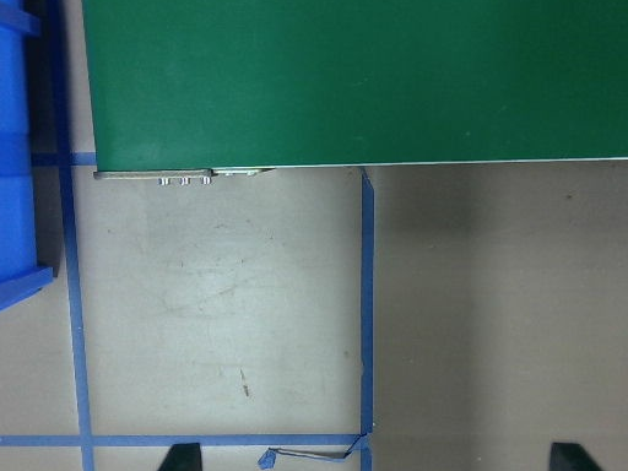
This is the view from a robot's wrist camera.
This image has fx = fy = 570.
depth separation pixel (3, 199) to pixel (425, 470): 7 cm
farther one between pixel (362, 150) and pixel (482, 236): pixel (482, 236)
proximity winner pixel (577, 34) vs pixel (318, 242): pixel (577, 34)
distance from pixel (577, 34) to pixel (318, 242): 24 cm
sensor-to-pixel (456, 44) distance: 37 cm
